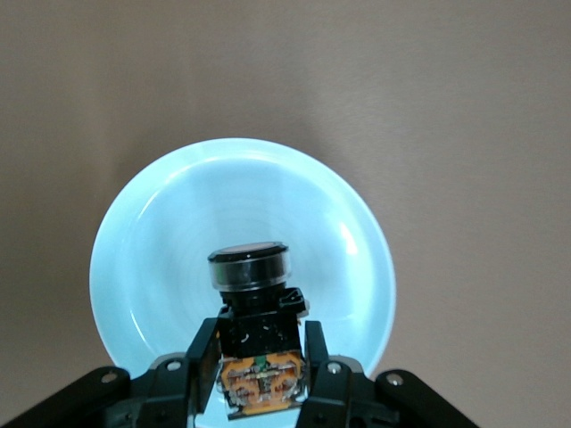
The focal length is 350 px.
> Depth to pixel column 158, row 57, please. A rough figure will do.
8 inches
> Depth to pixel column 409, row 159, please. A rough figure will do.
8 inches
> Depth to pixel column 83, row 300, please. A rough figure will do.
9 inches
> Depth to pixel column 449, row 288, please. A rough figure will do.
9 inches
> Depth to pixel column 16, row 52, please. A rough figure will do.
8 inches
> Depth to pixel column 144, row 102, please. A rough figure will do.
8 inches
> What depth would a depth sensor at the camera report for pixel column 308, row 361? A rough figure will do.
5 inches
